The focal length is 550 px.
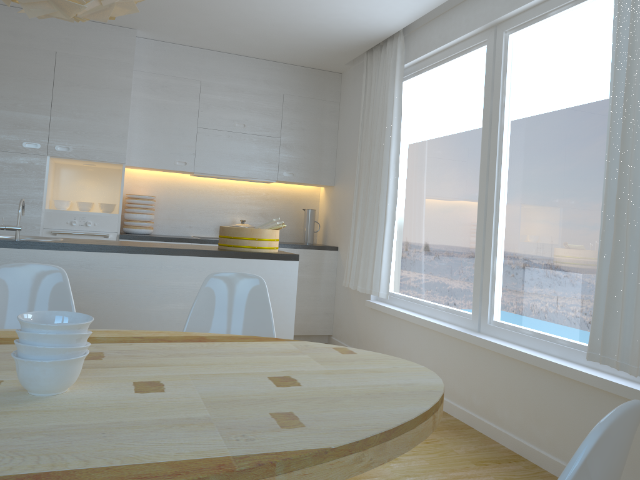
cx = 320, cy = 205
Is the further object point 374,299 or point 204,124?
point 204,124

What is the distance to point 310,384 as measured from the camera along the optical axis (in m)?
1.38

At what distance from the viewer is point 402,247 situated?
14.5ft

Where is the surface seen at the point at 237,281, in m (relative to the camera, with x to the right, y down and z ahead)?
(-0.36, 0.33, 2.40)

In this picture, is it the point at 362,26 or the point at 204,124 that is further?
the point at 204,124

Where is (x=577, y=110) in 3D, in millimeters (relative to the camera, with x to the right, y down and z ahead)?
(1329, -489, 2852)

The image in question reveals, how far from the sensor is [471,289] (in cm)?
355

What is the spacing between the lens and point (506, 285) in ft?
10.6

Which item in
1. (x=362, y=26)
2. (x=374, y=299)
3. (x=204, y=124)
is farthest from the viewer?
(x=204, y=124)

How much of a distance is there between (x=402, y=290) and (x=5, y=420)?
3.57 meters

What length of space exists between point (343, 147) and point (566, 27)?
2.73 meters

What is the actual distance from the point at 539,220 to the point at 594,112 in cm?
64

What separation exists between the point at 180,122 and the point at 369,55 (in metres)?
1.81

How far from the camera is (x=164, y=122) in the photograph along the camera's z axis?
4.98 metres

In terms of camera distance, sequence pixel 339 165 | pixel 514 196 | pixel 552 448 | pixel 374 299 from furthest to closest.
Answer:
pixel 339 165
pixel 374 299
pixel 514 196
pixel 552 448

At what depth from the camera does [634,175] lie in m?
2.29

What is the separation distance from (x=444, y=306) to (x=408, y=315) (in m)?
0.29

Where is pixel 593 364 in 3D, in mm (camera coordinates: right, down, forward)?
(1286, 747, 2601)

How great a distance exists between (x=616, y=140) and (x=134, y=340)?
2.14m

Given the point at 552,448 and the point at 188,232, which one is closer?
the point at 552,448

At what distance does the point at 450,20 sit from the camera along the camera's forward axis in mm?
3854

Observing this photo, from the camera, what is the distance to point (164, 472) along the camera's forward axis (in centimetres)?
84

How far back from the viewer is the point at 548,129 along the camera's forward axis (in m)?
3.03
